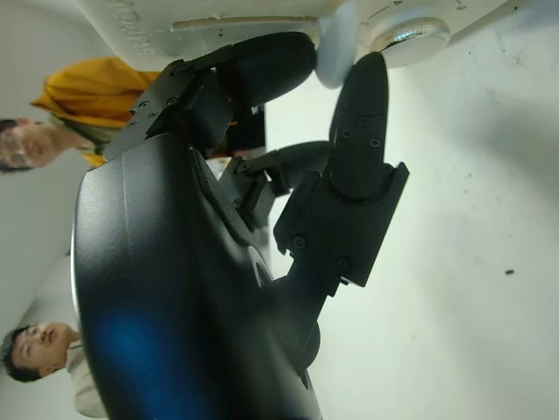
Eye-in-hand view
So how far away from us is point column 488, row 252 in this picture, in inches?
Somewhere near 5.5 in.

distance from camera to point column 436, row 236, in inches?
Depth: 6.6 in.

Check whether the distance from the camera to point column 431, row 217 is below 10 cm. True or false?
False.

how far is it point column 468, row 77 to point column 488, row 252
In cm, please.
Around 9.2 cm, point to point.

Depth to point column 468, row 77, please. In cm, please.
Approximately 12.7 cm.

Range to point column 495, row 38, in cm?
11.2 cm or so.

